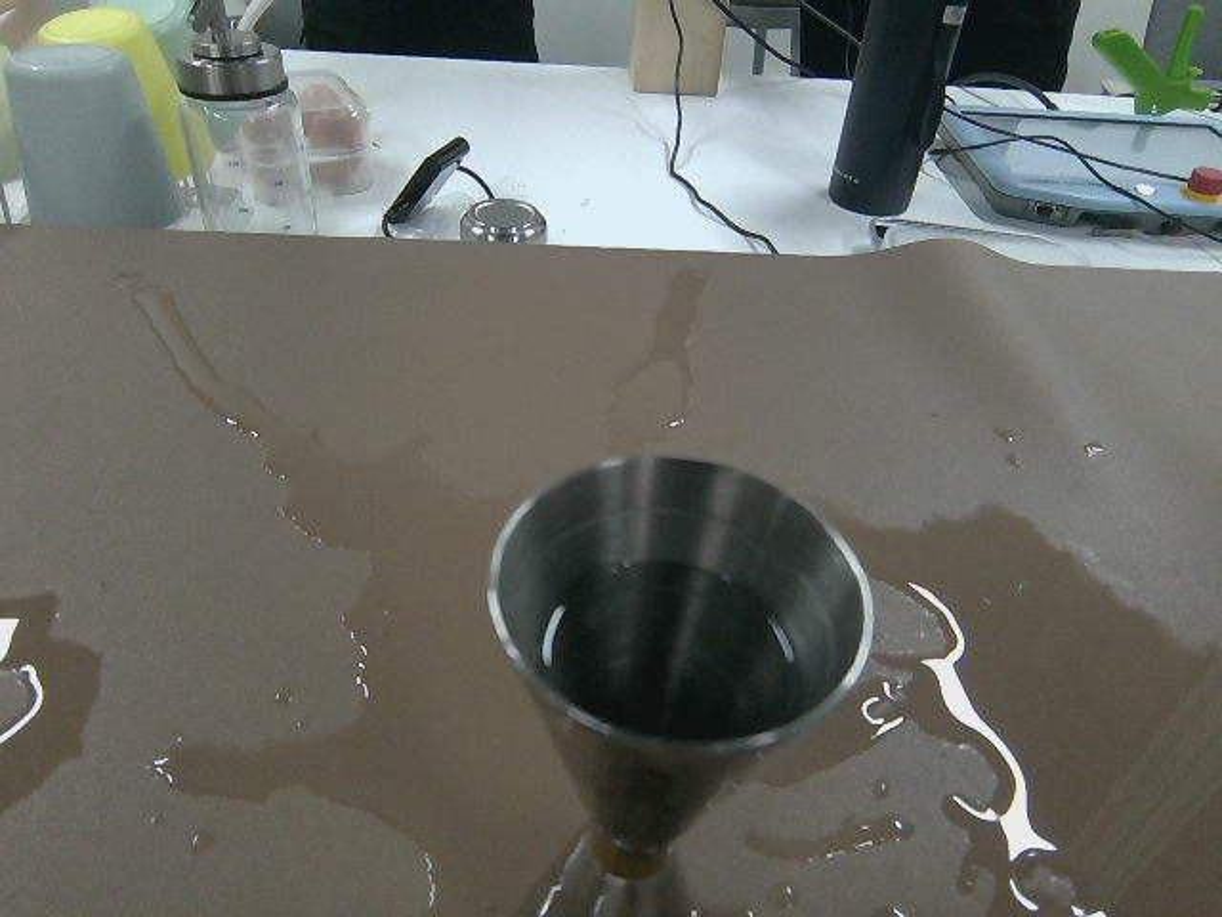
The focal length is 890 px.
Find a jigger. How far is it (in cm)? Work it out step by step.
Location: (684, 616)
Edges: (550, 728), (787, 497)
Size in the image = sqrt((787 - 550)**2 + (728 - 497)**2) = 331 px
Physical size ~ 4.5 cm
Distance from the camera = focal length * physical size / size in the image = 890 * 4.5 / 331 = 12.1 cm
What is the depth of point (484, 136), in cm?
83.8
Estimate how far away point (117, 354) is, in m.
0.341
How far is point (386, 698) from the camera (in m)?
0.230
